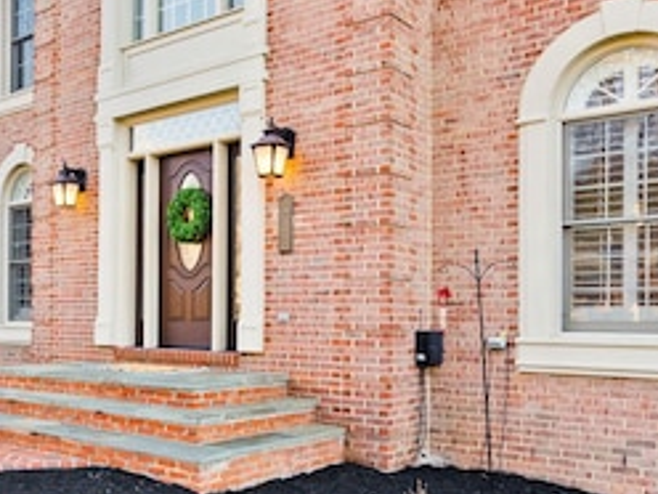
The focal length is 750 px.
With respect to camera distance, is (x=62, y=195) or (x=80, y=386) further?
(x=62, y=195)

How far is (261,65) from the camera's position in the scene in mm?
7210

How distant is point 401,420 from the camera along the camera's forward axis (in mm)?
6426

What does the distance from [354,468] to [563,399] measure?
1681 millimetres

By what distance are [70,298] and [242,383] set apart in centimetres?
319

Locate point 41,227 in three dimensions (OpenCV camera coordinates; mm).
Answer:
(-3522, -254, 8720)

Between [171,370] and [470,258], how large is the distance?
286 centimetres

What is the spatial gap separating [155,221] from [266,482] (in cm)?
362

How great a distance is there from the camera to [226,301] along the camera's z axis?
24.7 ft

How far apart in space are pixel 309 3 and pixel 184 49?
1.59m

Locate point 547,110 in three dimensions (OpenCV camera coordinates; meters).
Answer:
(1.60, -1.03, 6.45)

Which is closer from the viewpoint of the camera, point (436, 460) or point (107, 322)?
point (436, 460)

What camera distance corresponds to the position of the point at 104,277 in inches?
319

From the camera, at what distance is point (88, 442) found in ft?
18.5

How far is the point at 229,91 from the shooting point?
7554 millimetres

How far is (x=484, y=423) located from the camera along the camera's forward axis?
6.53m

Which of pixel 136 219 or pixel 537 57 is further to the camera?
pixel 136 219

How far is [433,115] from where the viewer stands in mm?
7020

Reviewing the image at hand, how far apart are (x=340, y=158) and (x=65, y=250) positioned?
3.74 metres

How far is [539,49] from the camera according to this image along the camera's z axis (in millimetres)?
6569

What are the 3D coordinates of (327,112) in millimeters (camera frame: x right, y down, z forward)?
(-77, -1147, 6789)
